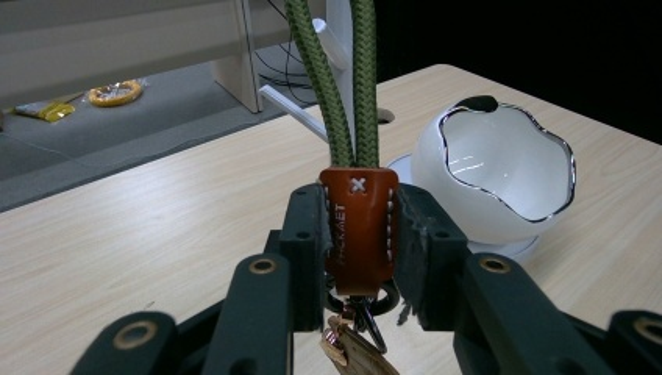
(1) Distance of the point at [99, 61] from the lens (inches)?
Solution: I'd estimate 49.6 inches.
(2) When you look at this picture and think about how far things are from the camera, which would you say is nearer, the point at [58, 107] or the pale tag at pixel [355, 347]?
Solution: The pale tag at pixel [355, 347] is closer.
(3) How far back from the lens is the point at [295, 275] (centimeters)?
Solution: Somewhere near 7.6 centimeters.
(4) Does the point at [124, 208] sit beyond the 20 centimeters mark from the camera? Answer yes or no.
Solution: yes
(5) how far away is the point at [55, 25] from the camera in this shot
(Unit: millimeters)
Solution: Its depth is about 1135 millimeters.
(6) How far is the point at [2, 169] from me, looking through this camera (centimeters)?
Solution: 143.5 centimeters.
